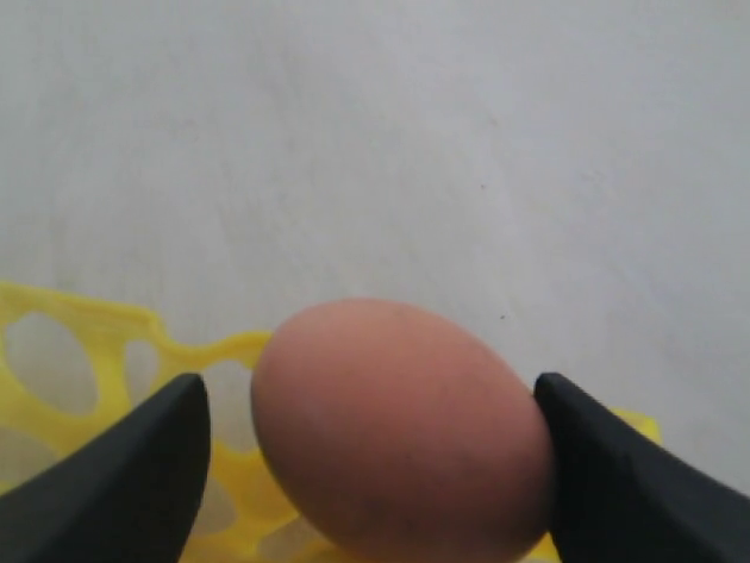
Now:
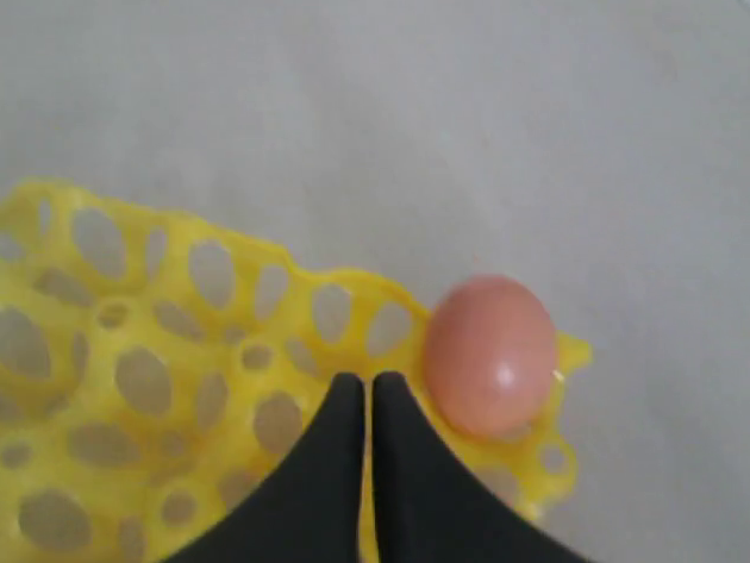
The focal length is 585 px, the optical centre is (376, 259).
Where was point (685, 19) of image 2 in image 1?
out of view
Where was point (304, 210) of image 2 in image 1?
[247, 236]
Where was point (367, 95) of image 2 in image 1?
[333, 81]
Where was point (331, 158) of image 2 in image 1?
[286, 165]
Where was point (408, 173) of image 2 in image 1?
[388, 173]
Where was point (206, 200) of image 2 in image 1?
[119, 236]
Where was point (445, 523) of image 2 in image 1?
on the gripper
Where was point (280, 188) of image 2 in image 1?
[217, 210]
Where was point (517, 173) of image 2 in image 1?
[535, 158]
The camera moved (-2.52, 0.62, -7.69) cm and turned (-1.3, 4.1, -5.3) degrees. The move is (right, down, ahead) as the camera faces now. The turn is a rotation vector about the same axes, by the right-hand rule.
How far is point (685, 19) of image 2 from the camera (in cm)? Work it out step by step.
Same point in image 1: out of view, so can't triangulate
Estimated depth ≈ 40.1 cm
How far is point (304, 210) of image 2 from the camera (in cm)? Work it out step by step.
Same point in image 1: (247, 236)
Lens distortion: small
Without the rotation = (247, 236) rotated by (1.3, -4.1, 5.3) degrees = (206, 208)
Disparity in x = 206 − 304 = -98 px
Pixels from centre = 206 − 376 = -170 px
Depth = (focal length × move right − pixels from centre × move ahead) ÷ disparity = (585 × (-2.52) − (-170) × (-7.69)) ÷ (-98) = (-1474.2 − 1307.3) ÷ (-98) = -2781.5 ÷ (-98) = 28.4 cm
